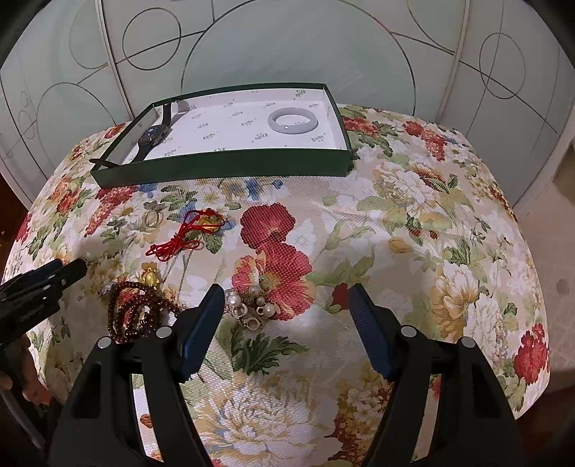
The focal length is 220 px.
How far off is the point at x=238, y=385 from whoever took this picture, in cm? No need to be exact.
12

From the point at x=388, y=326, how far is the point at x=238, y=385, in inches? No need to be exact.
4

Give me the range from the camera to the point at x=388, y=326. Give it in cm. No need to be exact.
8

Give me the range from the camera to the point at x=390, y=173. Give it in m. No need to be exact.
0.23

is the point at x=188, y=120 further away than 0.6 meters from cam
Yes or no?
No

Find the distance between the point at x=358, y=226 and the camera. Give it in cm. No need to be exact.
19

